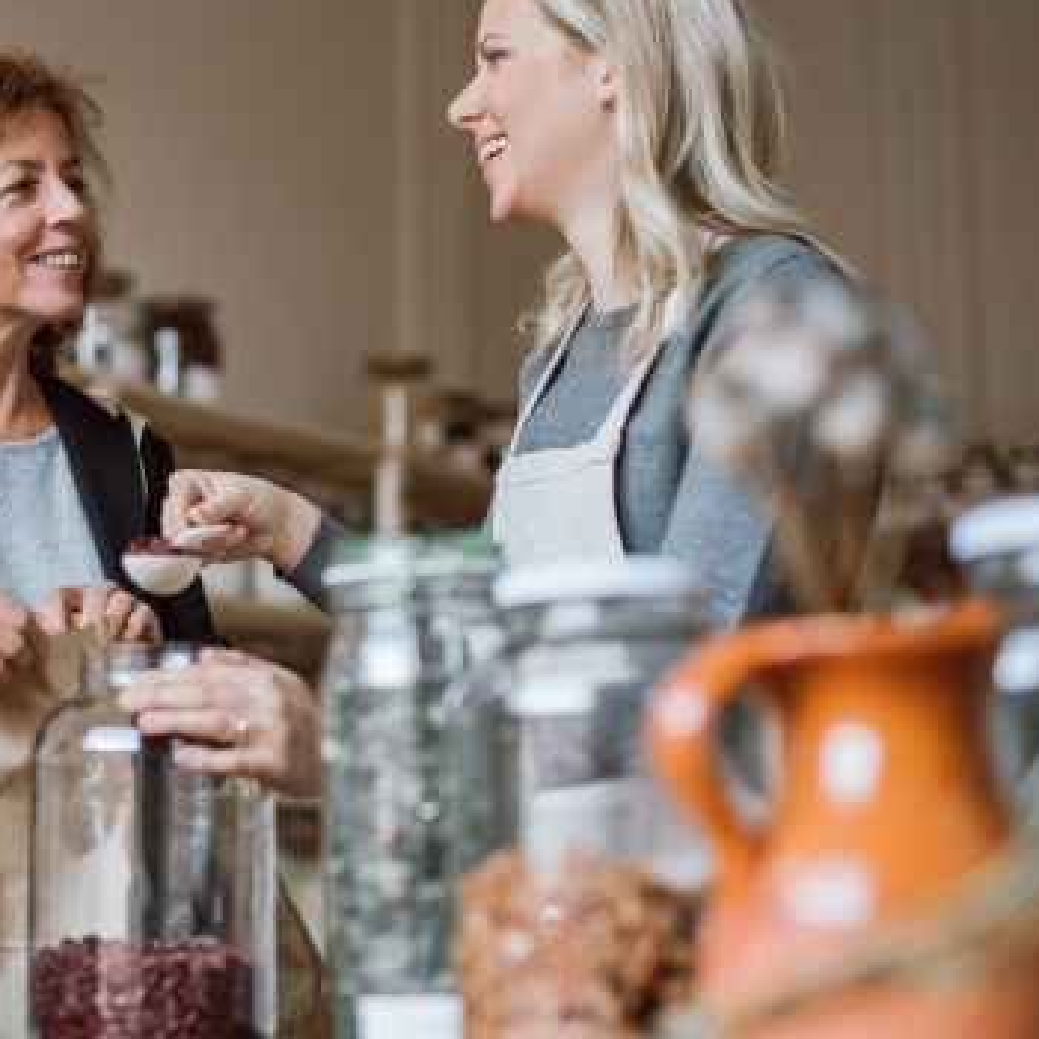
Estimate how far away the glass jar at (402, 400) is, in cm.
421.9
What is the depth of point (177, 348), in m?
3.639
